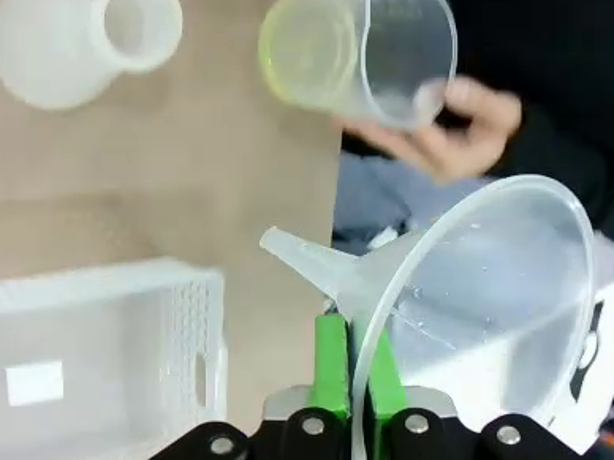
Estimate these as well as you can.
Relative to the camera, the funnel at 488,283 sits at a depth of 0.185m.
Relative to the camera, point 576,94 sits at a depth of 0.472m.
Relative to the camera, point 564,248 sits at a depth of 0.170m.
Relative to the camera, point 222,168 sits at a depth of 0.504m.
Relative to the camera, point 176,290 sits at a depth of 0.485m.
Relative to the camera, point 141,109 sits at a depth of 0.443m.
